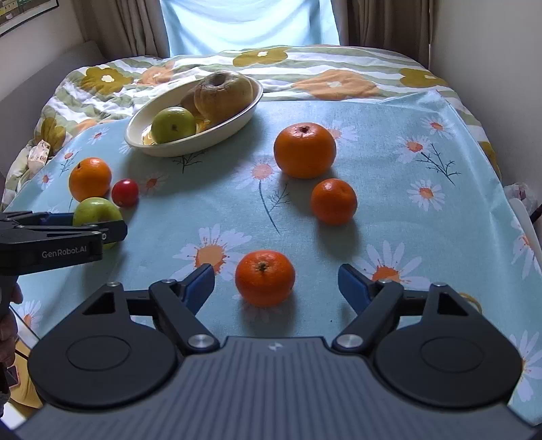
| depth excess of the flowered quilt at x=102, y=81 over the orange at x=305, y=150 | 786 mm |
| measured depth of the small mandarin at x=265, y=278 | 148 mm |
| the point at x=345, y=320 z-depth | 150 mm |
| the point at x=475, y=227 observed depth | 175 mm |
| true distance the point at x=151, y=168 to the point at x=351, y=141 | 242 mm |
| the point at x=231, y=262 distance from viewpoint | 191 mm |
